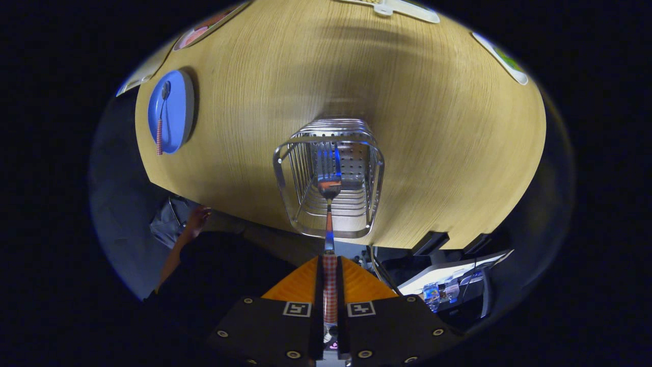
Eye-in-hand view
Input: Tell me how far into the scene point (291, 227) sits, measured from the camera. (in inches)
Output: approx. 12.6 inches
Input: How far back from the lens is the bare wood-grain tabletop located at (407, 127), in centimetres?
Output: approx. 16.5 centimetres
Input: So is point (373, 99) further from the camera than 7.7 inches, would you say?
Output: no
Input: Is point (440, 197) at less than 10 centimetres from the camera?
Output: no
